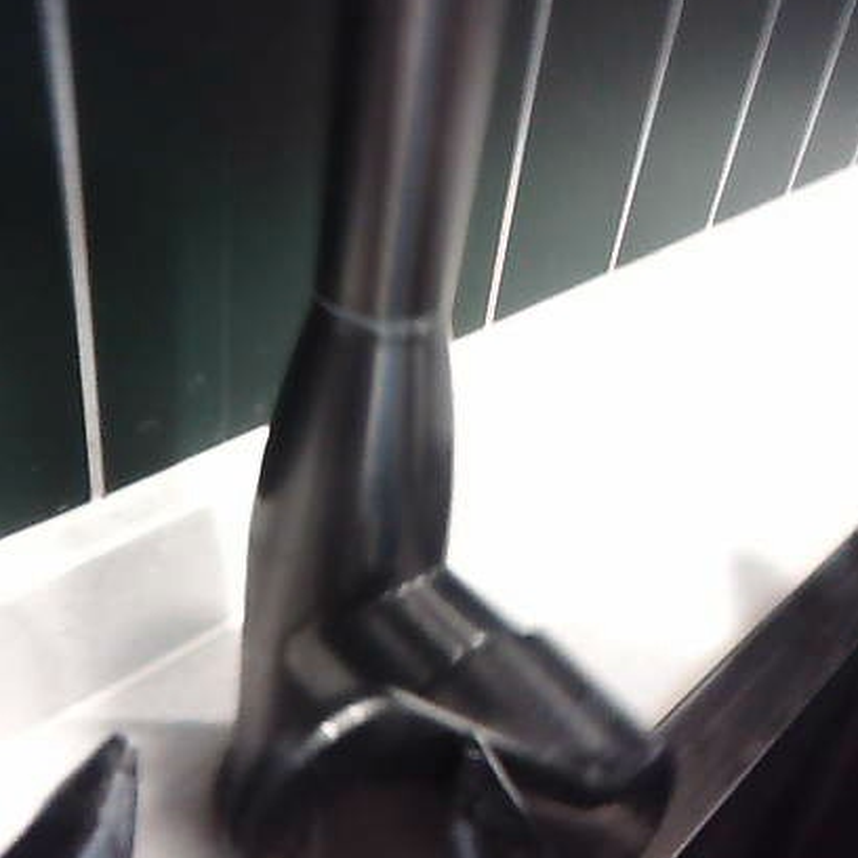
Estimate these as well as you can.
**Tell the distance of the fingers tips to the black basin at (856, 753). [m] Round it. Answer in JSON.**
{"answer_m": 0.33}

